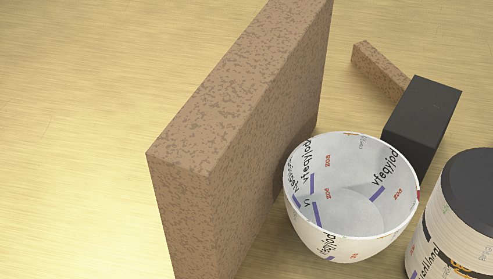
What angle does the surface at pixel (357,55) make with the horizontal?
90°

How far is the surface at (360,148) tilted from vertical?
7°

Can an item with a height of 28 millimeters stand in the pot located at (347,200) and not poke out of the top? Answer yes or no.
yes

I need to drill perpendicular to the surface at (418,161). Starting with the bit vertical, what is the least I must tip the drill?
90°

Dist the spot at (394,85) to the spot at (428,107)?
81 millimeters

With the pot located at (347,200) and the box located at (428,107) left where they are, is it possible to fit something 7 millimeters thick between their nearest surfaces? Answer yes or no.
yes

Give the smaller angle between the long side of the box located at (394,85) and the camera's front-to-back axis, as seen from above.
27°

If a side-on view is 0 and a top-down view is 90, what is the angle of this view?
48°

